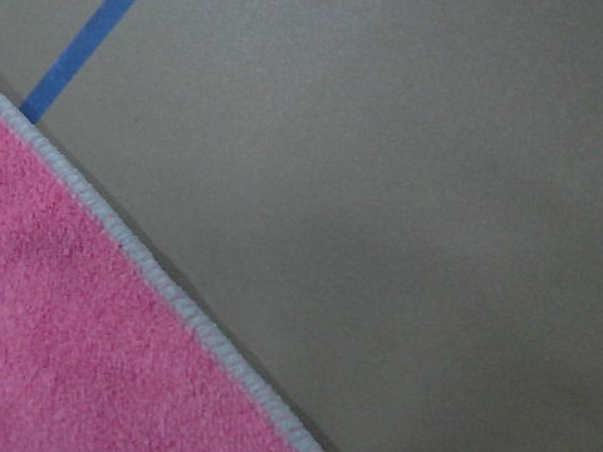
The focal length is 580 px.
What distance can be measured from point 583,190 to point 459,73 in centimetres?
4.6

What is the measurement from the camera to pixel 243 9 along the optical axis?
0.611 feet

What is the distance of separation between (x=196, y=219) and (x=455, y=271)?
0.262 feet

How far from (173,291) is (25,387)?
62mm

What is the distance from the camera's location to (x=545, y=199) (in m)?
0.156

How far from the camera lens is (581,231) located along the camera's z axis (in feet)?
0.502

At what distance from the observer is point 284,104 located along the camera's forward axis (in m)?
0.179

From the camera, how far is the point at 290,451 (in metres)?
0.163

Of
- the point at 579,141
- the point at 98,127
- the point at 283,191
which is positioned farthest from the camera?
the point at 98,127

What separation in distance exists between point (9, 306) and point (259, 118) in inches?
4.20

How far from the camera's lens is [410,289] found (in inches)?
6.41

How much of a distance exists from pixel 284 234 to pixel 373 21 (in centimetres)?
6.9

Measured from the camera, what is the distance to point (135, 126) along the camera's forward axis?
0.192m

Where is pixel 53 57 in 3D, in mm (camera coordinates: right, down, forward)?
(-89, -61, 205)

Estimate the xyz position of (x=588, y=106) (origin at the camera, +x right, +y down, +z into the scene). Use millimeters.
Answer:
(75, -32, 156)

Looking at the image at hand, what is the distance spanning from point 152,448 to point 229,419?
27 mm

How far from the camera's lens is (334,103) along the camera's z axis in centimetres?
17.4

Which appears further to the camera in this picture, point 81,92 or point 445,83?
point 81,92

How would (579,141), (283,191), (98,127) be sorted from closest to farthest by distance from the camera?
(579,141)
(283,191)
(98,127)

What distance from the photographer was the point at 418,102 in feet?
0.550

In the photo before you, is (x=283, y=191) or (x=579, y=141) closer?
(x=579, y=141)

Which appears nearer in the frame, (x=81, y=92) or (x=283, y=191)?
(x=283, y=191)

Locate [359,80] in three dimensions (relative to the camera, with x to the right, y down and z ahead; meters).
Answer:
(0.017, -0.043, 0.173)
